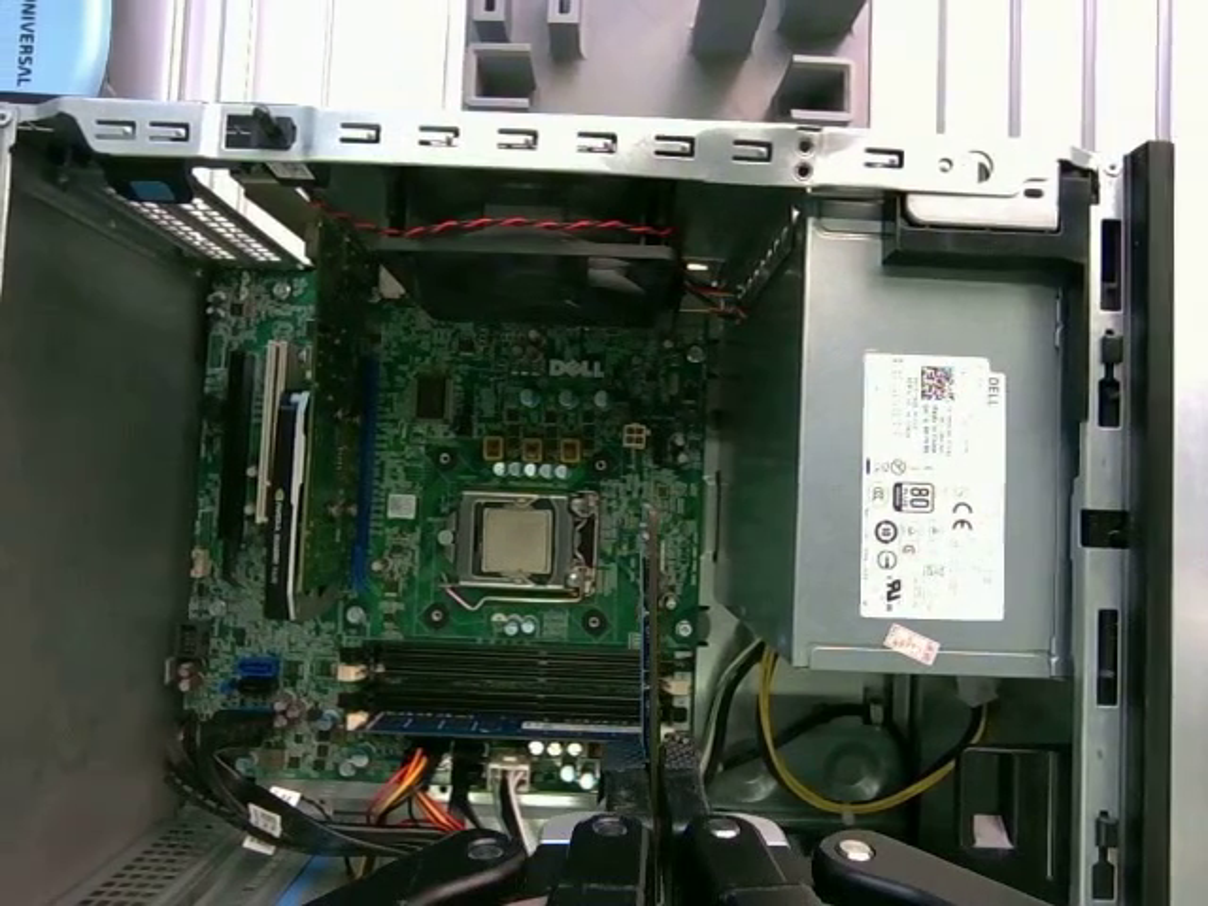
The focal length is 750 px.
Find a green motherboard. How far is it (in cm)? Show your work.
Location: (484, 470)
Opposite edges: (199, 493), (701, 537)
Size in pixels = √((701 − 199)² + (537 − 493)²) = 504 px
Actual size ≈ 24.2 cm
Depth = focal length × actual size ÷ size in pixels = 750 × 24.2 ÷ 504 = 36.0 cm
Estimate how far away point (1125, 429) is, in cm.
21.0
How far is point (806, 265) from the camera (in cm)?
22.4
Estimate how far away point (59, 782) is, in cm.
27.8
